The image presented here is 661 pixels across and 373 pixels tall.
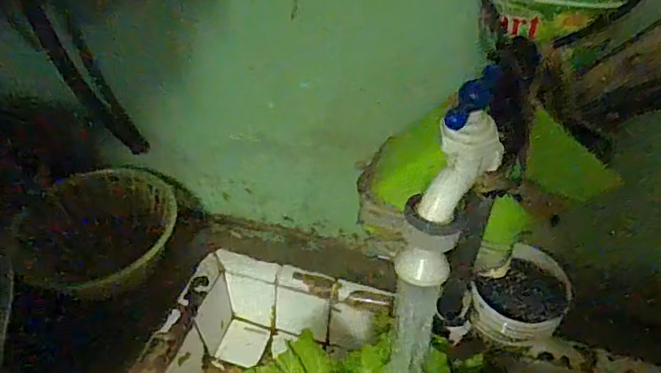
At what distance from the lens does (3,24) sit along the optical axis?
1.823 ft

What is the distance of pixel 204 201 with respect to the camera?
743 mm

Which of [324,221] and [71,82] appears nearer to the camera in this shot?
[71,82]

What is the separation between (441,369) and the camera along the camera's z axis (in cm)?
49.3

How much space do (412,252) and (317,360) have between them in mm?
300

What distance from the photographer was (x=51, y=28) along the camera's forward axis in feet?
1.939

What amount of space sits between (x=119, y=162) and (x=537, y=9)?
0.550 meters

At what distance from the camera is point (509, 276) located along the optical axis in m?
0.606

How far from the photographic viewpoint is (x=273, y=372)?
566 millimetres

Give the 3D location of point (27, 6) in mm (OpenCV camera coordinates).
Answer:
(-341, -202, 568)

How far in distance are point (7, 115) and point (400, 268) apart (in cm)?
49.7

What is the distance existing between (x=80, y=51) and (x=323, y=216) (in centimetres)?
37.8

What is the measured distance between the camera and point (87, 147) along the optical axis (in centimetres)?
65.3

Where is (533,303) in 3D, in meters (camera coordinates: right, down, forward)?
(0.235, 0.136, 0.587)

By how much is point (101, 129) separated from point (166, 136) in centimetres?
8.2

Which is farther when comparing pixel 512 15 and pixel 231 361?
pixel 231 361

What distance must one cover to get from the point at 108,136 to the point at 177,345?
285 millimetres

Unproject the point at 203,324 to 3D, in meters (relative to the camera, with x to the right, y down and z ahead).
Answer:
(-0.182, 0.198, 0.726)

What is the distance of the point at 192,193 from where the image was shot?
2.411 feet

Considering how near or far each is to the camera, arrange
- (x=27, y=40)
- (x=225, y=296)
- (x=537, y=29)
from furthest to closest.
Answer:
(x=225, y=296) > (x=27, y=40) > (x=537, y=29)

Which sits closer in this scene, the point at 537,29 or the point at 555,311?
the point at 537,29

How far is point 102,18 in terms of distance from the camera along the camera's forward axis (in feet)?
2.010

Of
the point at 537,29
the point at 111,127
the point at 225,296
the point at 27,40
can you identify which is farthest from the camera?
the point at 225,296
